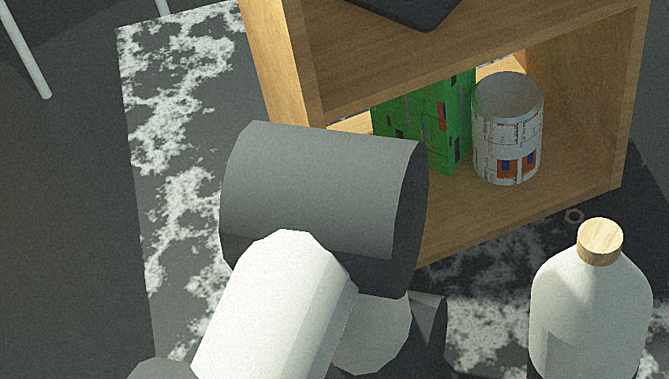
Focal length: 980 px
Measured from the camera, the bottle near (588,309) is 68.6 cm away.
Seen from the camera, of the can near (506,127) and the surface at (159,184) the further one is the surface at (159,184).
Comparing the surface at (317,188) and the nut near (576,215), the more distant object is the nut near (576,215).
